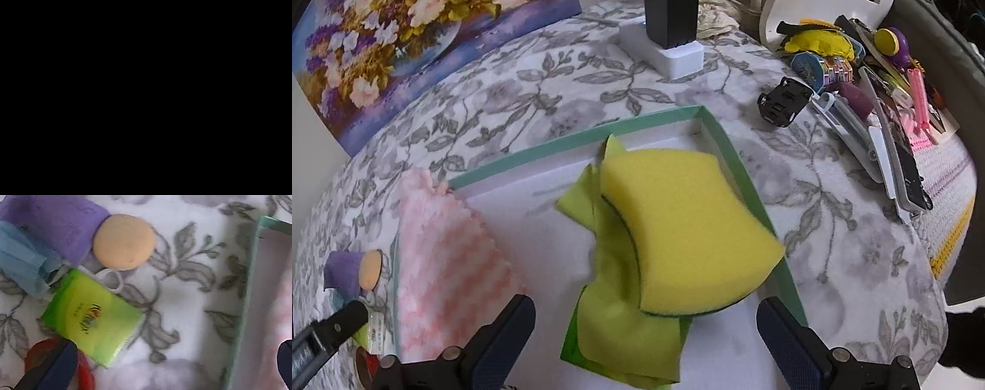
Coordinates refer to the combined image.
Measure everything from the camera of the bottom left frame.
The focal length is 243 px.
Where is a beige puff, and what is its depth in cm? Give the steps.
Pixel: (124, 247)
Edges: (94, 236), (153, 249)
Size in pixels = sqrt((153 - 94)^2 + (249 - 236)^2) = 60 px
Actual size: about 5.0 cm
Distance from the camera = focal length * actual size / size in pixels = 243 * 5.0 / 60 = 20.2 cm
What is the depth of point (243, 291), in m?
0.186
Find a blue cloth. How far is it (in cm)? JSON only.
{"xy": [19, 258], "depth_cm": 16.5}
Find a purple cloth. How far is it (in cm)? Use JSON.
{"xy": [51, 219], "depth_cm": 17.2}
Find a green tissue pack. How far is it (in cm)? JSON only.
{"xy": [93, 318], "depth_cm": 15.7}
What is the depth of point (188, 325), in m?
0.184
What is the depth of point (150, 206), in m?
0.220
